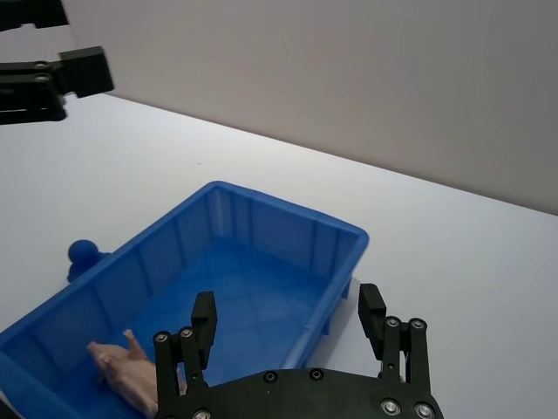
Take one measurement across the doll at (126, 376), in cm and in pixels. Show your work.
Actual size ≈ 3.2 cm
Edges: (111, 387), (149, 361)
Size in pixels = √((149 − 111)² + (387 − 361)²) = 46 px
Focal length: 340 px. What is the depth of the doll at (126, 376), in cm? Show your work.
Depth = focal length × actual size ÷ size in pixels = 340 × 3.2 ÷ 46 = 23.7 cm
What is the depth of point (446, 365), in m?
0.289
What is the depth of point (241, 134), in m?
0.624
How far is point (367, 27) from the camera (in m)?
0.450
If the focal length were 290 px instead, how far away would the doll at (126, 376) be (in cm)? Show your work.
Depth = focal length × actual size ÷ size in pixels = 290 × 3.2 ÷ 46 = 20.2 cm
